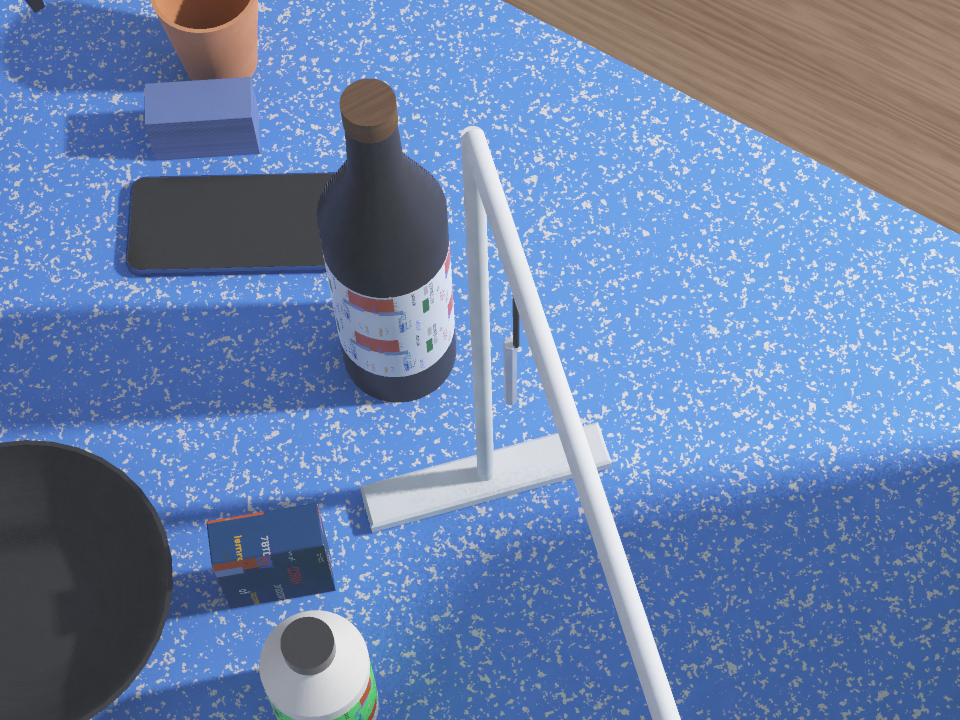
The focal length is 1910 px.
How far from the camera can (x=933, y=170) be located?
7.438 feet

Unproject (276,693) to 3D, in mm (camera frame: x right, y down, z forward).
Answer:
(-115, 189, 1084)

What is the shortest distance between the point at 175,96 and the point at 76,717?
1.414 ft

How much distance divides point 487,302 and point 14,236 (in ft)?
1.503

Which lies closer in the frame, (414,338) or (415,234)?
(415,234)

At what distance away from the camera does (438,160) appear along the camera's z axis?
52.90 inches

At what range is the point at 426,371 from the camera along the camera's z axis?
1233 mm

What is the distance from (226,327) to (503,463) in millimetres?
214

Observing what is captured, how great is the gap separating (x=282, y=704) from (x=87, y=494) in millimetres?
218

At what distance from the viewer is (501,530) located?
1224 millimetres

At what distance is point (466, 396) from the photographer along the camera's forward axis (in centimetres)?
126.5

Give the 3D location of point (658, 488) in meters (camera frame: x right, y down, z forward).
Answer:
(0.115, 0.083, 1.234)

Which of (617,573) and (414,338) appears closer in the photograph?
(617,573)

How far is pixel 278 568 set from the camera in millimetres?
1154

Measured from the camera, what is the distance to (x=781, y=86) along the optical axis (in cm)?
232.2

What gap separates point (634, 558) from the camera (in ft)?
3.983

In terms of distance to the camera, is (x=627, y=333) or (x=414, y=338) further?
(x=627, y=333)

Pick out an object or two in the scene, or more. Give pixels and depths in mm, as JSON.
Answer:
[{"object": "phone", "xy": [225, 224], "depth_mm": 1315}, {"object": "bottle", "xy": [387, 255], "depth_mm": 1090}]
